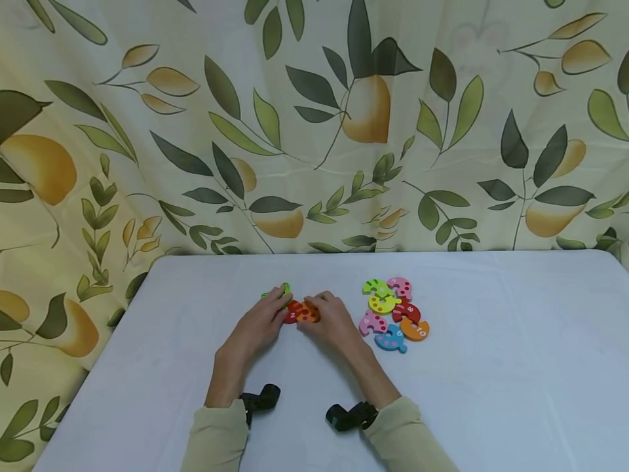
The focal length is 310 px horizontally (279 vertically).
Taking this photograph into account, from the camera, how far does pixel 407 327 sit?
544 millimetres

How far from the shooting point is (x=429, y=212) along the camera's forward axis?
0.605 metres

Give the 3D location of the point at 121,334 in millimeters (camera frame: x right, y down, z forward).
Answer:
(-362, 204, 603)

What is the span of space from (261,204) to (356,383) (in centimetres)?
38.2

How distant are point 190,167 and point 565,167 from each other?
647 millimetres

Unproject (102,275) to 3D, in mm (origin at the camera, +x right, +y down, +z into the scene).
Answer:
(-367, 76, 556)

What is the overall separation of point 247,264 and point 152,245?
216 mm

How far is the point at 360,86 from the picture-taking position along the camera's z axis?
0.451 meters

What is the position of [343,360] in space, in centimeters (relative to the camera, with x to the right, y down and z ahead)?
(4.3, 20.6, 46.8)

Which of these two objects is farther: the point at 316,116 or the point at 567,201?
the point at 567,201

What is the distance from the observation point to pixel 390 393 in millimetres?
423

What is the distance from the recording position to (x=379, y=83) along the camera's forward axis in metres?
0.455

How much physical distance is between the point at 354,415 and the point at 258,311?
228mm

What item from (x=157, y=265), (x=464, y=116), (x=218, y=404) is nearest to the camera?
(x=218, y=404)

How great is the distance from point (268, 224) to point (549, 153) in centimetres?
51.8

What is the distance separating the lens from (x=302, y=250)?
712mm

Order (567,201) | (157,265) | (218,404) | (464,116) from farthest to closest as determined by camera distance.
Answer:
1. (157,265)
2. (567,201)
3. (464,116)
4. (218,404)

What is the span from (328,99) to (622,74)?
0.396 meters

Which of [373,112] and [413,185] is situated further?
[413,185]

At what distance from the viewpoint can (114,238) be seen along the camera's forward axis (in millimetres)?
614

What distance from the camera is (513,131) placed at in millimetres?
463

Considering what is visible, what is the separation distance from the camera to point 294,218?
2.088ft

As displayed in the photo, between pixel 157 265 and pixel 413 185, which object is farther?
pixel 157 265
